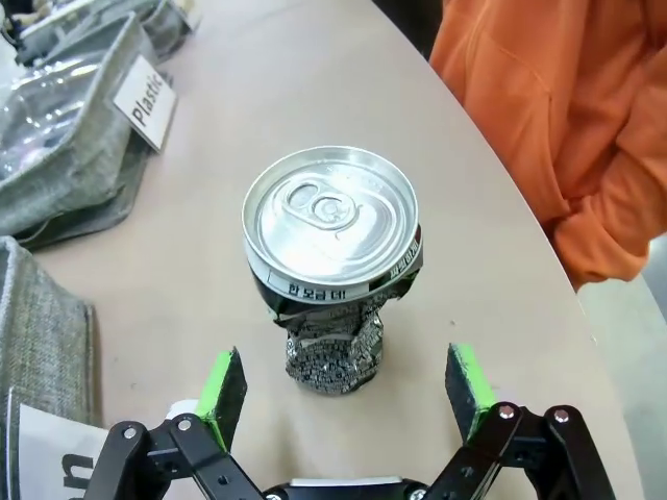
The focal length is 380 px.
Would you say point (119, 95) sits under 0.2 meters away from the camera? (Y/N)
N.

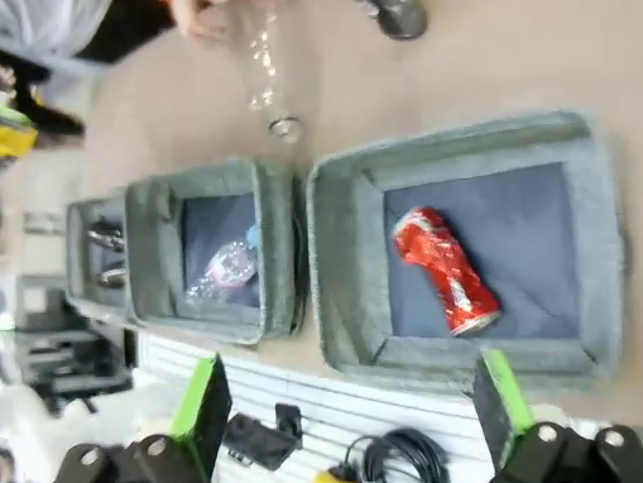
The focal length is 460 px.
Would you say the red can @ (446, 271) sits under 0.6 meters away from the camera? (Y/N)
Y.

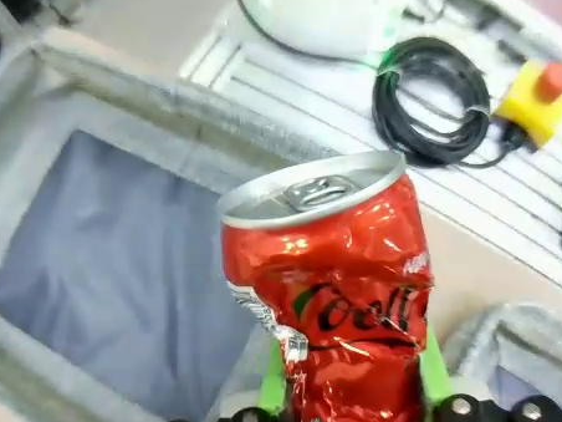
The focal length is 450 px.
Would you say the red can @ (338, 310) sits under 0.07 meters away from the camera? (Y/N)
N.

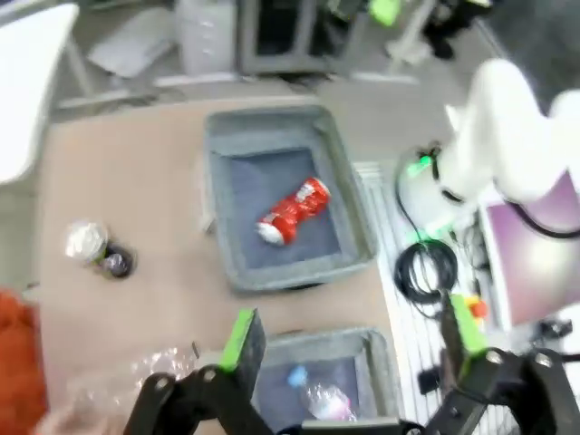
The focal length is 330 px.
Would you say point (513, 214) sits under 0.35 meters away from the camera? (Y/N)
N.

